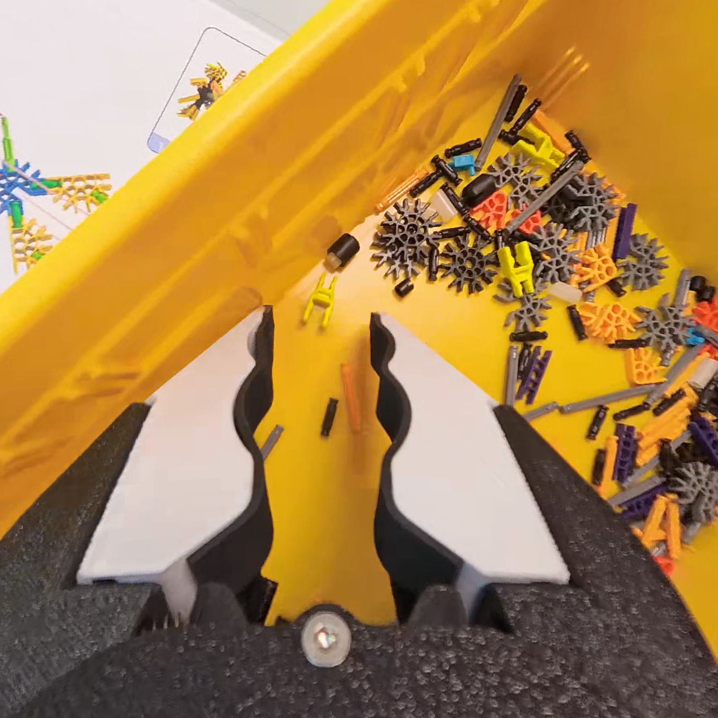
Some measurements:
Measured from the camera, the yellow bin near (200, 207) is 7.3cm away.
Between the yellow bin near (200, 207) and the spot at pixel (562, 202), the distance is 15.7cm.
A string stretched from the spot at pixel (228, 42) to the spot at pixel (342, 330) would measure 11.7cm.
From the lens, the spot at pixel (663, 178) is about 17.3cm away.
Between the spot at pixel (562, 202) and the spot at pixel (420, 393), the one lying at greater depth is the spot at pixel (562, 202).
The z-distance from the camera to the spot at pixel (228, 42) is 16.1cm.
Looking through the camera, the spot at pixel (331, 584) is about 16.3cm away.
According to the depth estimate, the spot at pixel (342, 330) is 16.6cm from the camera.
